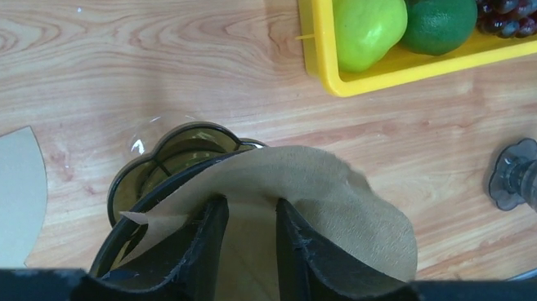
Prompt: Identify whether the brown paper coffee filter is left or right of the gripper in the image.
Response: right

